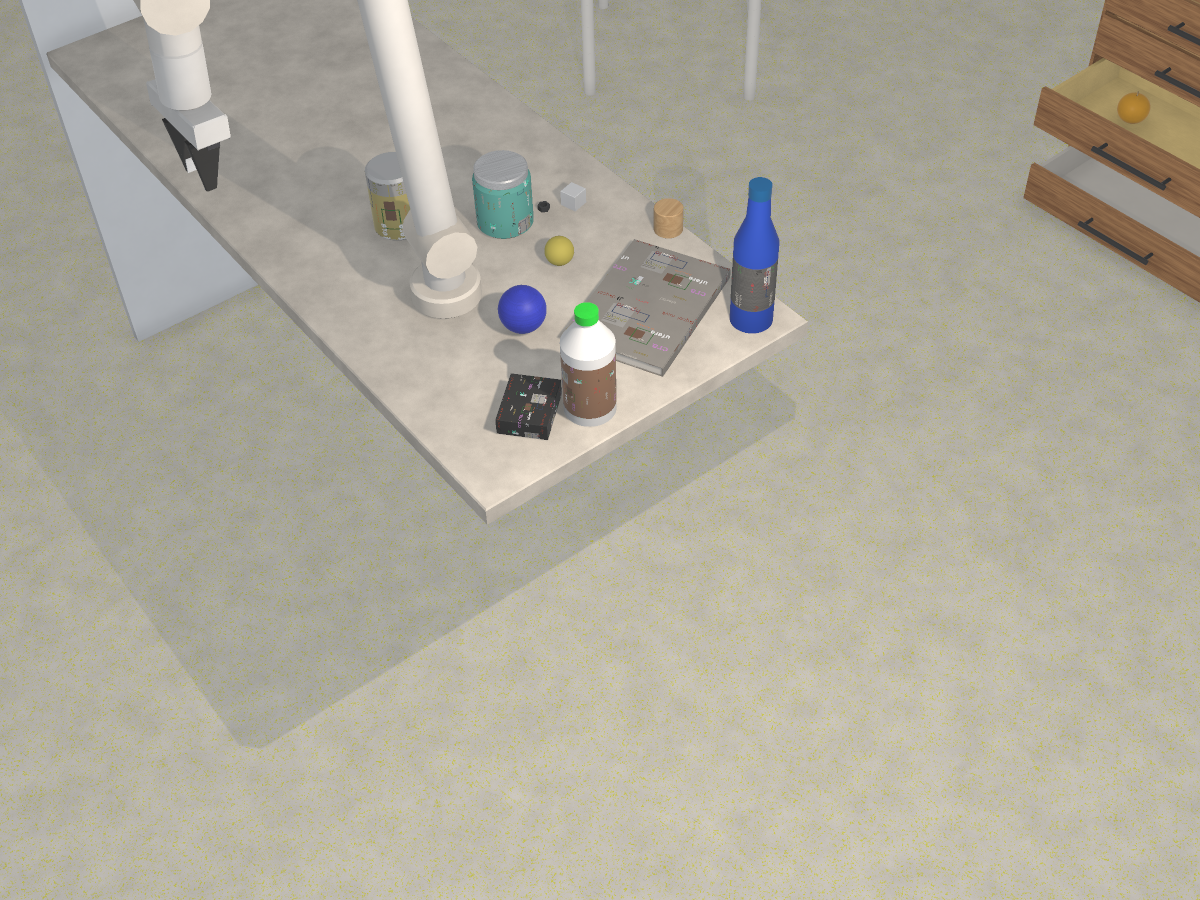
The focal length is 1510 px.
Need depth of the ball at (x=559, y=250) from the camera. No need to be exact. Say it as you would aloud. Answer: two hundred fourteen centimetres
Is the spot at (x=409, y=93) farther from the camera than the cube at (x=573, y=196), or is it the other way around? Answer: the cube at (x=573, y=196)
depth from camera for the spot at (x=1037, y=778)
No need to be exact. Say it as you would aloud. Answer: two hundred thirty-five centimetres
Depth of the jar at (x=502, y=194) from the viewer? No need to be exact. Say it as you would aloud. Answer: two hundred fifteen centimetres
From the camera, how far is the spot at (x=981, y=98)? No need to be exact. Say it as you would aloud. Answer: three hundred fifty-seven centimetres
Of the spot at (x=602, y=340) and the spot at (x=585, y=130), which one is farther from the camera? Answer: the spot at (x=585, y=130)
